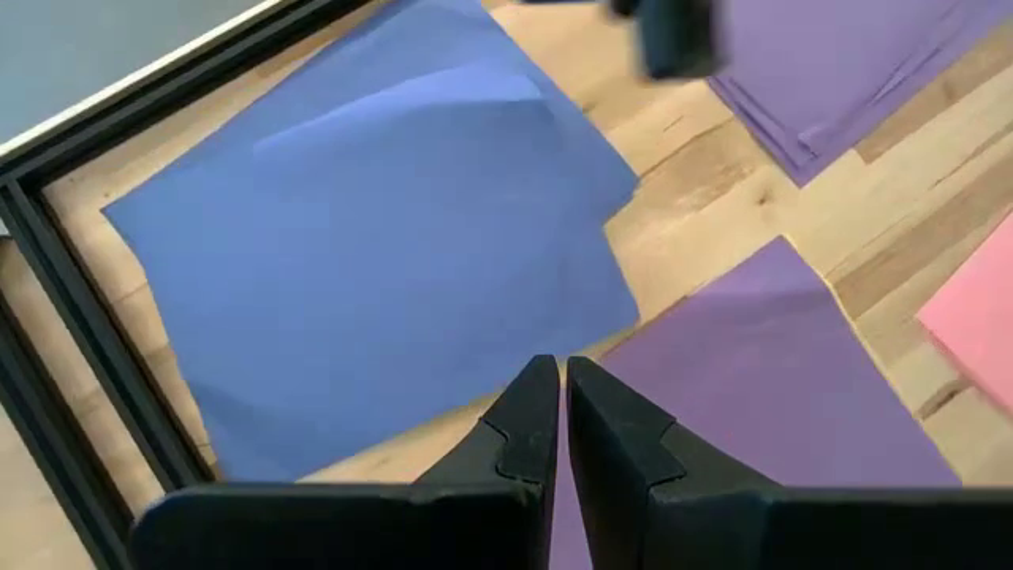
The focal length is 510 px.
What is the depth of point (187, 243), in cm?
35.9
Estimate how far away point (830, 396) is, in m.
0.37
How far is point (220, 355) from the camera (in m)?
0.35
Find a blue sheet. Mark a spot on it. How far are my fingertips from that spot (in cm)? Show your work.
Where the fingertips would meet: pixel (558, 379), depth ~ 11.0 cm
Blue sheet: pixel (368, 243), depth ~ 36.4 cm
Ahead = object depth - fingertip depth = 36.4 - 11.0 = 25.4 cm
Right of the fingertips ~ -11.2 cm
Down from the fingertips ~ -5.2 cm
Straight-line distance = sqrt(ahead**2 + right**2 + down**2) = sqrt(25.4**2 + (-11.2)**2 + (-5.2)**2) = 28.2 cm
